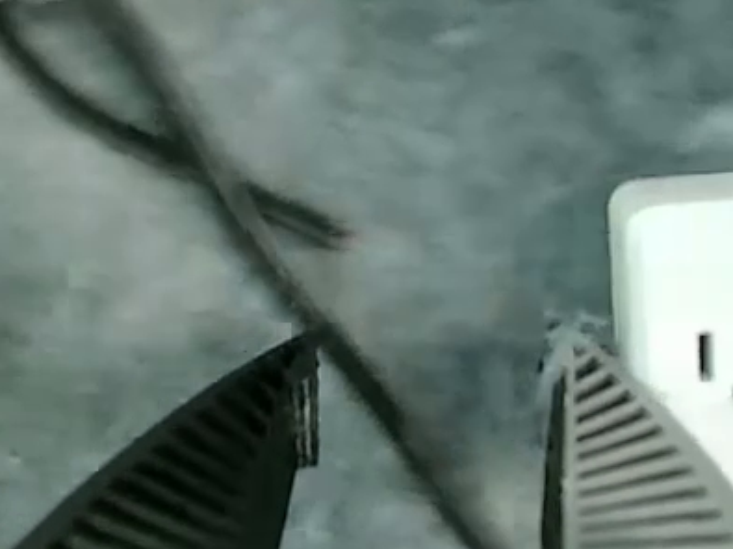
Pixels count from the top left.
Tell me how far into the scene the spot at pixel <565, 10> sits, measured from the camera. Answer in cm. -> Maybe 11.3 centimeters.
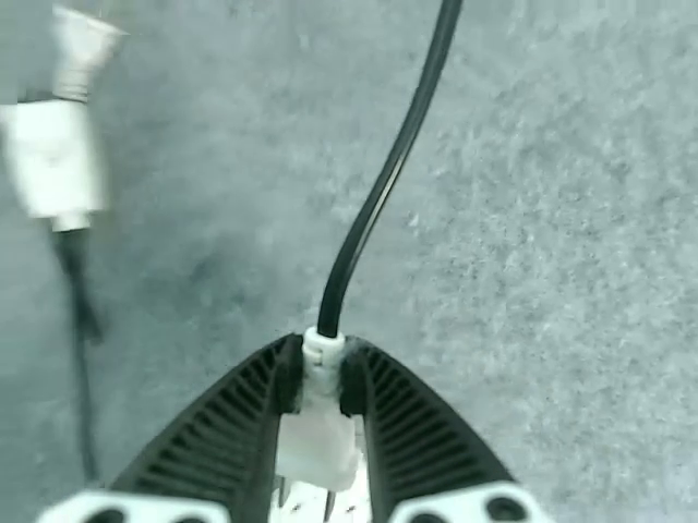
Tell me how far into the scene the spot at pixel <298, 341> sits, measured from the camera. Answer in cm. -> Maybe 12.6 centimeters.
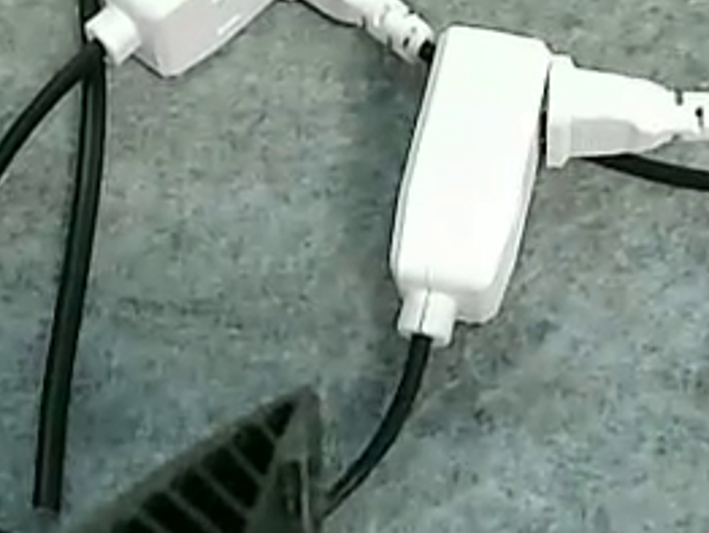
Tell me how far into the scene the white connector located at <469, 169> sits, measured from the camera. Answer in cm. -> Maybe 20.7 centimeters.
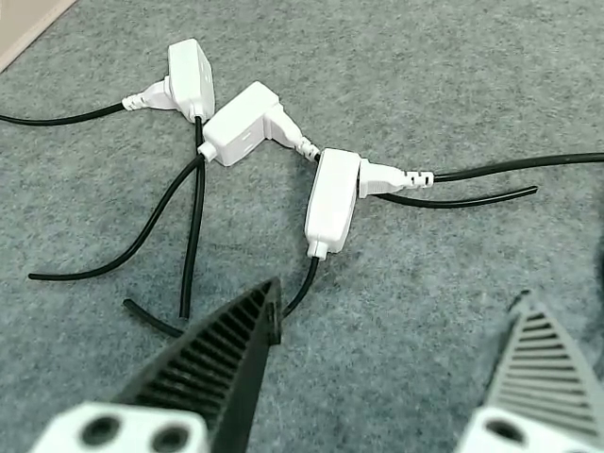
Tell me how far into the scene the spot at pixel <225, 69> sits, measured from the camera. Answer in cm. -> Maybe 30.5 centimeters.
